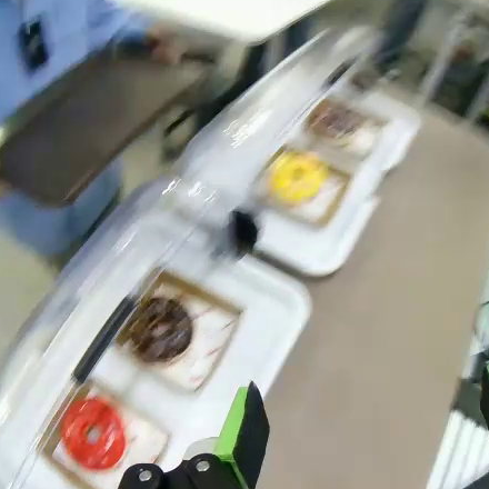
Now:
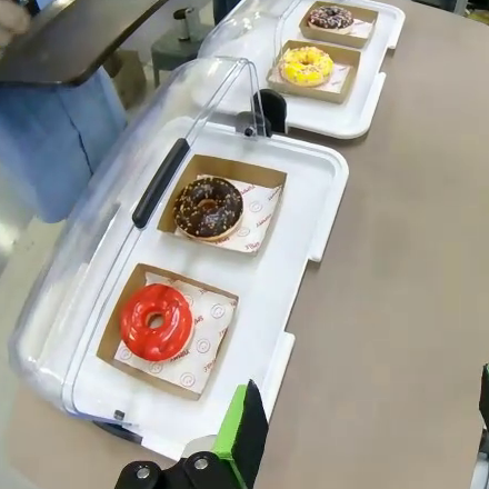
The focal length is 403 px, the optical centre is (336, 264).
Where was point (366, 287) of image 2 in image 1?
[300, 439]
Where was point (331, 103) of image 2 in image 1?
[311, 227]
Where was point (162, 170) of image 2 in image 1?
[105, 336]
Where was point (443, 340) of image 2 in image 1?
out of view
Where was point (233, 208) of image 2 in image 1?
[185, 334]
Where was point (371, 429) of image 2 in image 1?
out of view
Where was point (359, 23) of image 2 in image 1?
[362, 135]
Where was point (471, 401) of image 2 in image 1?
out of view
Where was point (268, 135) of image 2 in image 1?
[235, 258]
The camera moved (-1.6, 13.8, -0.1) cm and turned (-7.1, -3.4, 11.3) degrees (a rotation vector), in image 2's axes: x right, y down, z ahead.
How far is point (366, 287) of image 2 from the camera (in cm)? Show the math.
Same point in image 1: (300, 439)
Lens distortion: too large to triangulate
Estimated depth ~ 51.3 cm
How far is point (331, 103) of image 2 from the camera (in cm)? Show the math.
Same point in image 1: (311, 227)
Lens distortion: too large to triangulate
Estimated depth ~ 63.6 cm
